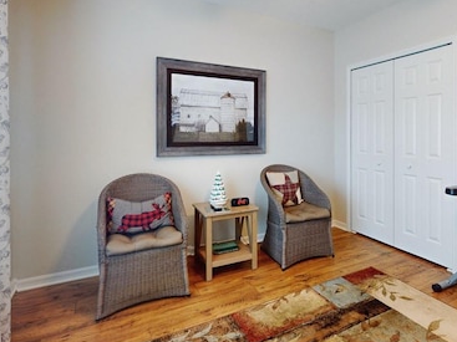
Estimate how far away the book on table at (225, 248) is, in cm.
266.4
